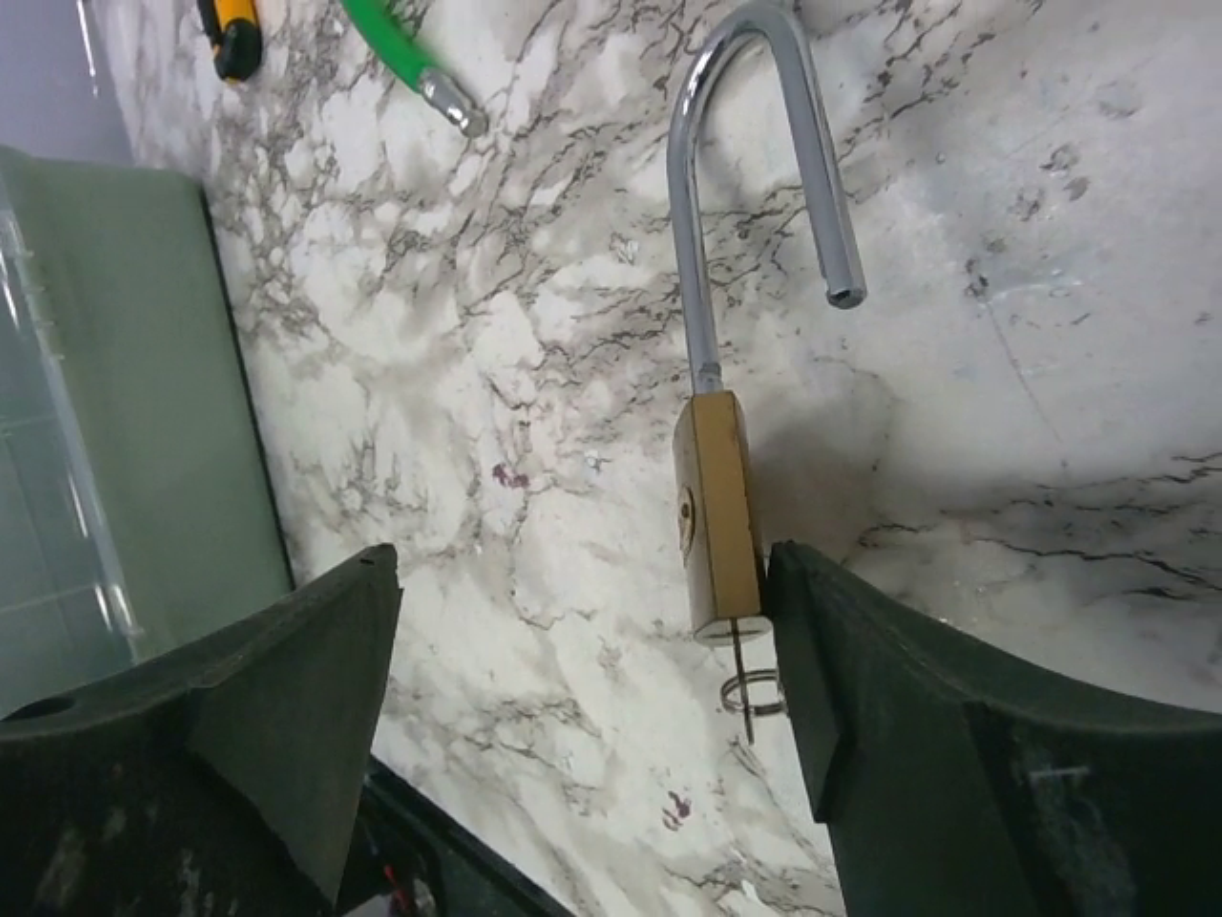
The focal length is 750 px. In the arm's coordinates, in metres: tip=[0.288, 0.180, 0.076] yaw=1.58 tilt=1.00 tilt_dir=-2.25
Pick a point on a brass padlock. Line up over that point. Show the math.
Brass padlock: pixel (720, 505)
Going straight down, the gripper lands at: (785, 492)
Error right in the image ~ 0.017 m, after correcting for the viewing angle (in raw pixels, the point is left of the landing spot)
Error up in the image ~ 0.012 m
Image right, in the arm's axes = (cos(yaw), sin(yaw)) = (cos(1.58), sin(1.58)) = (-0.009, 1.000)
Image up, in the arm's axes = (-sin(yaw), cos(yaw)) = (-1.000, -0.009)
Move = error right * image right + error up * image up = 0.017 * (-0.009, 1.000) + 0.012 * (-1.000, -0.009) = (-0.012, 0.017) m
New position = tip + move = (0.288, 0.180) + (-0.012, 0.017) = (0.276, 0.197) m
Distance to move = sqrt((-0.012)**2 + 0.017**2) = 0.021 m
Lined up before the move (within 0.02 m)? 0.021 >= 0.02, so no
